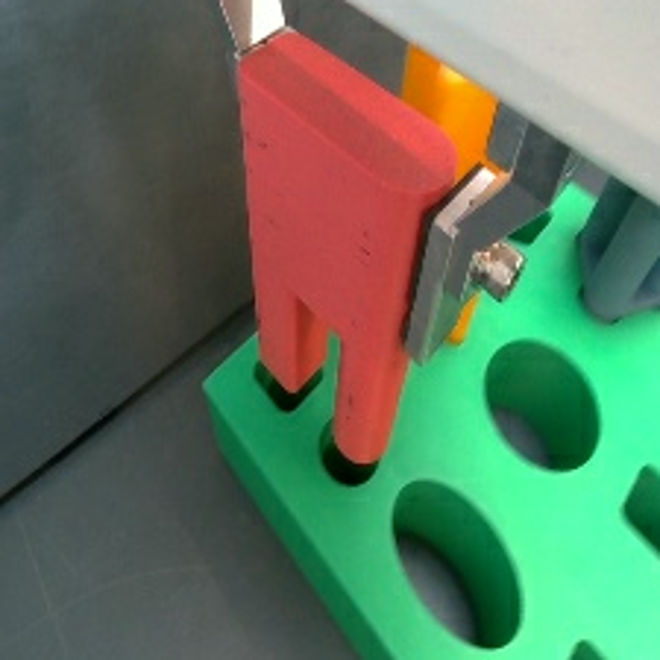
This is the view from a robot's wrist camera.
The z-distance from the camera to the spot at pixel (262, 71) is 12.9 cm.
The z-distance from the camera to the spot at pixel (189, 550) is 22.3 cm.
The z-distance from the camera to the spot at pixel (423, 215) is 11.3 cm.
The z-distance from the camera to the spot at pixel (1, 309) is 21.7 cm.
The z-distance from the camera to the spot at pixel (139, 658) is 20.0 cm.
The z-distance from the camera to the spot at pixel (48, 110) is 22.3 cm.
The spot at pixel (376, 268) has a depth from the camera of 12.3 cm.
